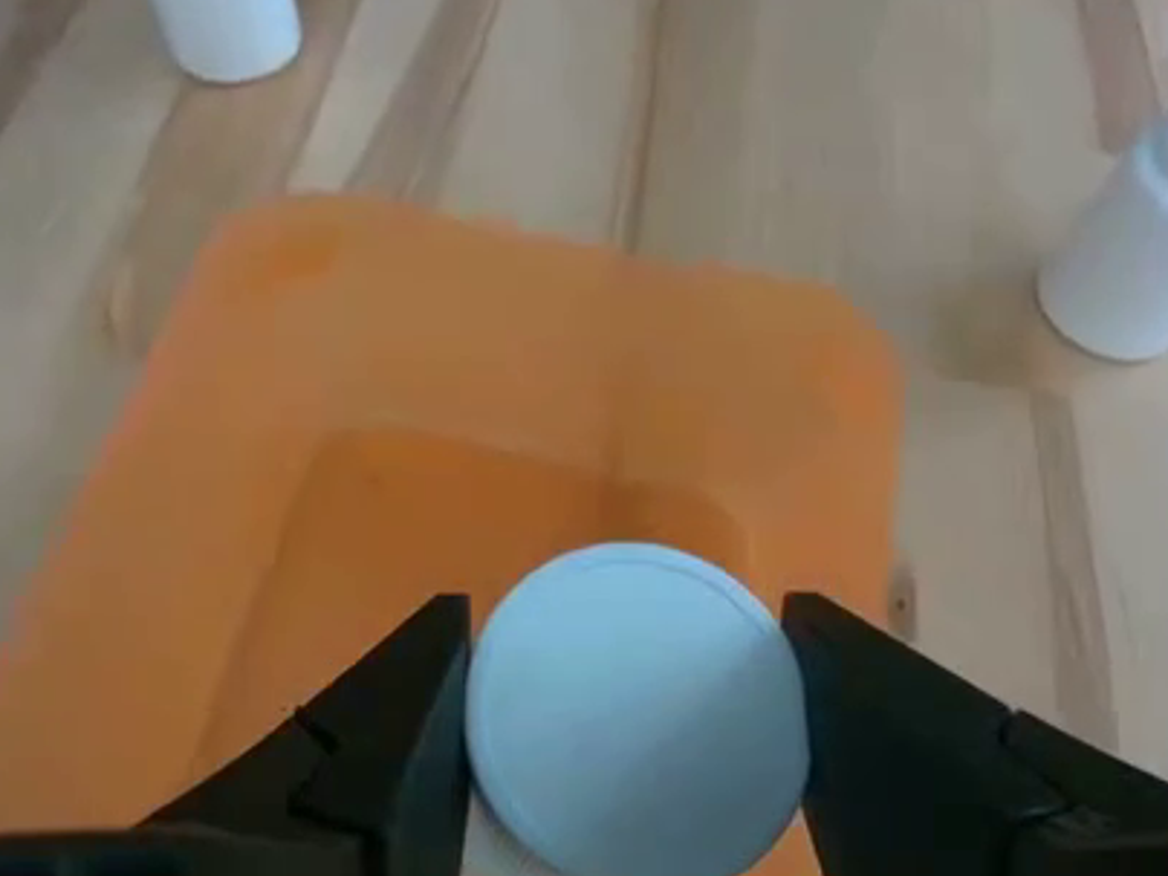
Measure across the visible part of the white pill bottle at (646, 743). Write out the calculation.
Real size ~ 3.3 cm
Endpoints: (468, 738), (809, 749)
Size in pixels = sqrt((809 - 468)**2 + (749 - 738)**2) = 341 px
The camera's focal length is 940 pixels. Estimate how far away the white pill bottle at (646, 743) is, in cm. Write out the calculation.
Distance from the camera = focal length * real size / size in pixels = 940 * 3.3 / 341 = 9.1 cm
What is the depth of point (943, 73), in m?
0.30
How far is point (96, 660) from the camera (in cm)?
20.0
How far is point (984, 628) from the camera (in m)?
0.21
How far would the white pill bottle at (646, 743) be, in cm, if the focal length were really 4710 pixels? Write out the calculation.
Distance from the camera = focal length * real size / size in pixels = 4710 * 3.3 / 341 = 45.6 cm
